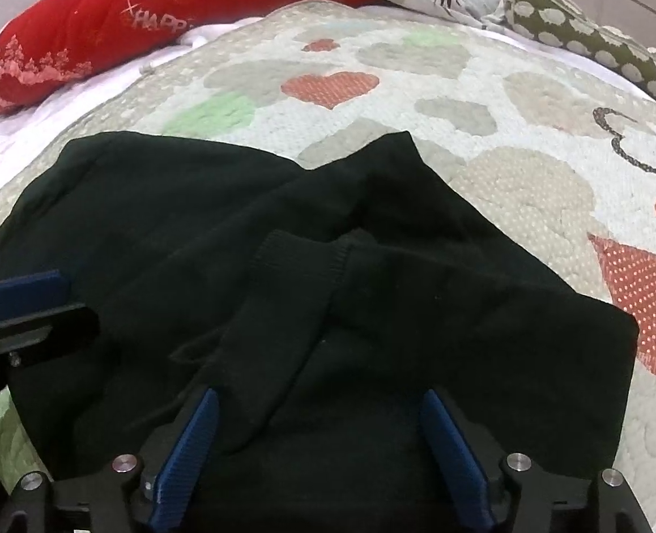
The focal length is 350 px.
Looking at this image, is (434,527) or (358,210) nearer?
(434,527)

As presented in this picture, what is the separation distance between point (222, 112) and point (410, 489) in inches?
12.26

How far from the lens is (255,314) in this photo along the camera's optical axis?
4.80 inches

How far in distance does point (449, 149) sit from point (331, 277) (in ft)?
0.49

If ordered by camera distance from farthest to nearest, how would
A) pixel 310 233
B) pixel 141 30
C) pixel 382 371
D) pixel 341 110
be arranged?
pixel 141 30 → pixel 341 110 → pixel 310 233 → pixel 382 371

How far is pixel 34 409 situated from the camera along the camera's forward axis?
0.11 metres

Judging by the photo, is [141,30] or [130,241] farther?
[141,30]

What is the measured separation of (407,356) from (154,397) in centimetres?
9.6

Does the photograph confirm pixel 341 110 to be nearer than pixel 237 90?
Yes

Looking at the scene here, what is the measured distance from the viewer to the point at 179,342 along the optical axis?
4.91 inches

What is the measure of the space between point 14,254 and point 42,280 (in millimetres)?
84

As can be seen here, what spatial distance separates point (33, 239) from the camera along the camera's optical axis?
0.17m

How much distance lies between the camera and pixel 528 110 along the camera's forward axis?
0.831ft

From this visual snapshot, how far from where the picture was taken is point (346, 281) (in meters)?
0.12

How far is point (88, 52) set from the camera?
492 millimetres

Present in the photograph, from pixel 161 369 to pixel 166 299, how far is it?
29 millimetres

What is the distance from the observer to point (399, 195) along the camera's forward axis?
0.14 meters

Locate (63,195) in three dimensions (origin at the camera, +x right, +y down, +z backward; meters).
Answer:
(-0.184, -0.056, -0.190)

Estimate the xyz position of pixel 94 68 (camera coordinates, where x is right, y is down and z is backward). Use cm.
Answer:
(-48.5, -44.0, -53.3)

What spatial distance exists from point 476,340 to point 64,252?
214 millimetres

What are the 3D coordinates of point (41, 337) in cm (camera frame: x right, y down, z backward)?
(-9.8, 2.1, -8.8)

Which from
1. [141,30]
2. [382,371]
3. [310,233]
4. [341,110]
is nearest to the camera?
[382,371]

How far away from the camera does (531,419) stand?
0.10 meters
